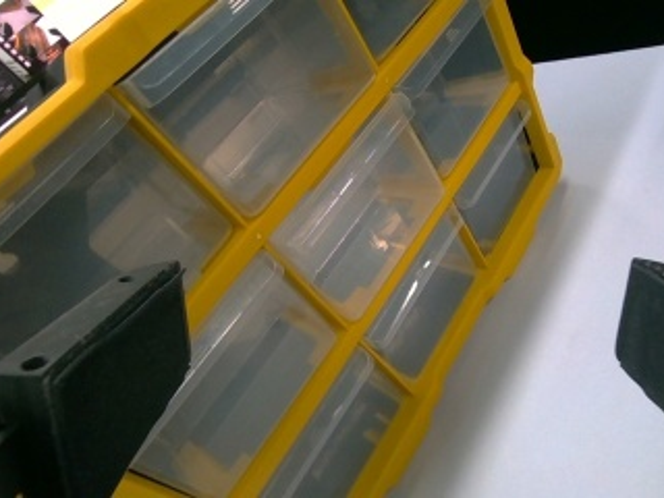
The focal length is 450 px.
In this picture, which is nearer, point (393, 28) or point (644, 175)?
point (393, 28)

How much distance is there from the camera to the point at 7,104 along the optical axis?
1.389 metres

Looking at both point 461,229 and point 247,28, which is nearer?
point 247,28

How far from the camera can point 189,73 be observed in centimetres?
18.4

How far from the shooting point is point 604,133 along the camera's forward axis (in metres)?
0.424

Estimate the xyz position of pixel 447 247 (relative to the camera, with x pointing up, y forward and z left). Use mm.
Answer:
(1, 313, -81)

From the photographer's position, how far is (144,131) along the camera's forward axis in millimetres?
185

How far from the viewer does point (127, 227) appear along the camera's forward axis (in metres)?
0.190

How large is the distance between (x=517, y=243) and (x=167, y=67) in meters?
0.304

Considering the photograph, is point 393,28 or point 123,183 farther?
point 393,28

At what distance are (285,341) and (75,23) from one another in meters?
1.623

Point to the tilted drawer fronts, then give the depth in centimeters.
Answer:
[330, 208], 24.5 centimeters

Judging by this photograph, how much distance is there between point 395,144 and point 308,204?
7.3 cm

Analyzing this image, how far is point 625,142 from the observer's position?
40.3 cm

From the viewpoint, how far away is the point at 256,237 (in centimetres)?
22.3

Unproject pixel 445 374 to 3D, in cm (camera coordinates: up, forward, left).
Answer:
(-9.6, 34.1, -8.7)

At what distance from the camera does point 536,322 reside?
13.38 inches

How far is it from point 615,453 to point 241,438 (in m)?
0.219
